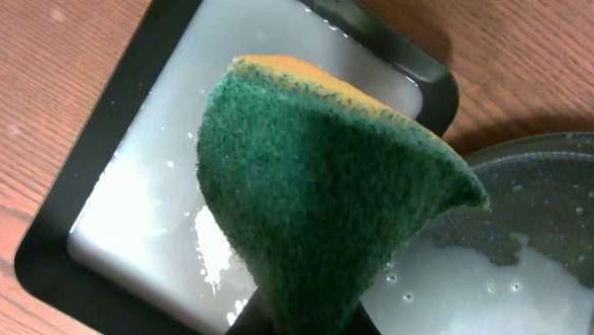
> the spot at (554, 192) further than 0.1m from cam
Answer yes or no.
yes
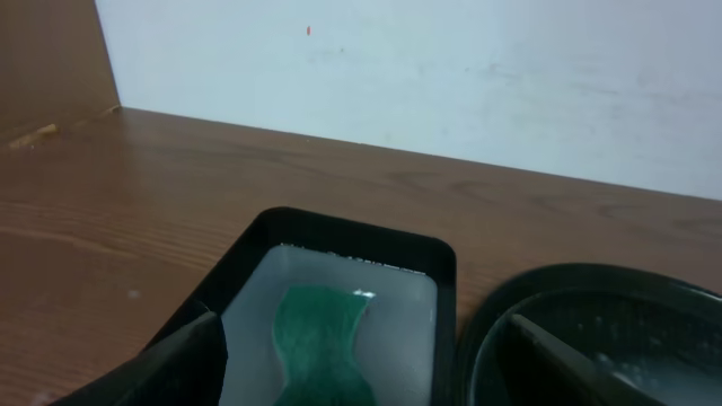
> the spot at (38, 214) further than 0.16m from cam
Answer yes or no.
yes
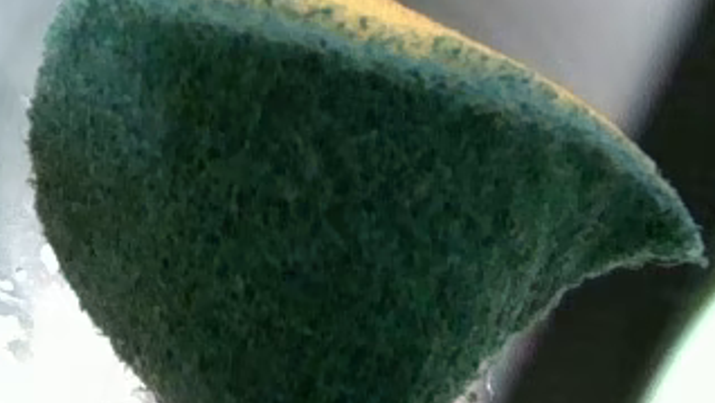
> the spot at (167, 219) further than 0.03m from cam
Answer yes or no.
yes
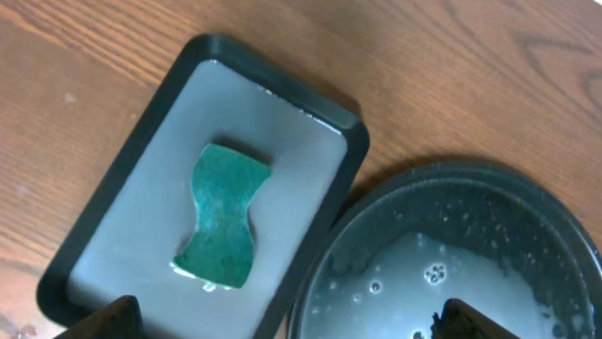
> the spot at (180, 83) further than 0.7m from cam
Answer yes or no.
no
